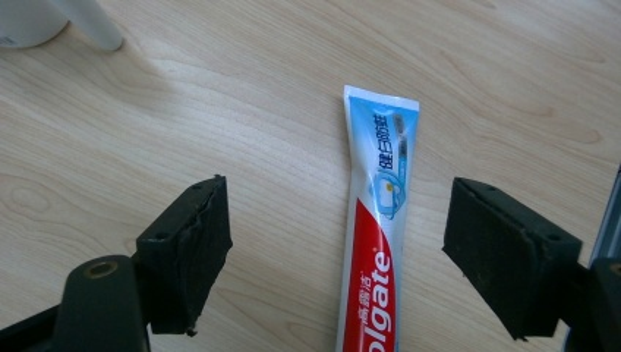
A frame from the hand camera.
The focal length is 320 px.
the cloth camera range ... not in this picture
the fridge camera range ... not visible
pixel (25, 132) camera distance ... 20.9 cm
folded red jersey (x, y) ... no folded red jersey in this image
